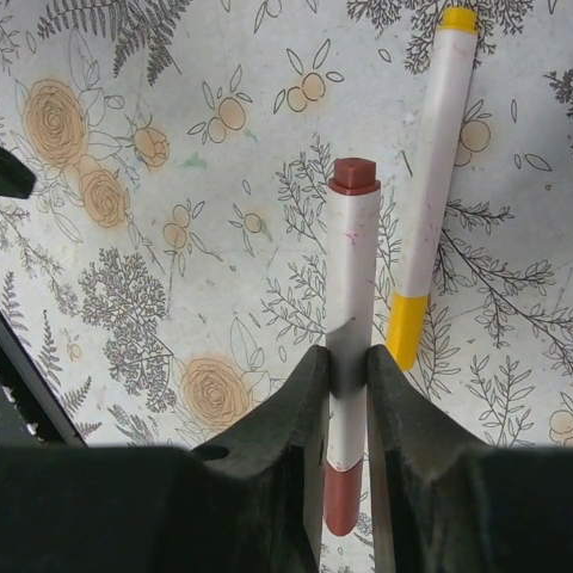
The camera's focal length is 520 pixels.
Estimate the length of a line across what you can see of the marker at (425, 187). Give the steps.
Actual span ≈ 1.3 cm
Endpoints: (411, 185), (448, 192)
Apparent span = √((448 − 411)² + (192 − 185)²) = 38 px
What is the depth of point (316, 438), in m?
0.10
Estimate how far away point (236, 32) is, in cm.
19.2
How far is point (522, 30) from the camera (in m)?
0.16
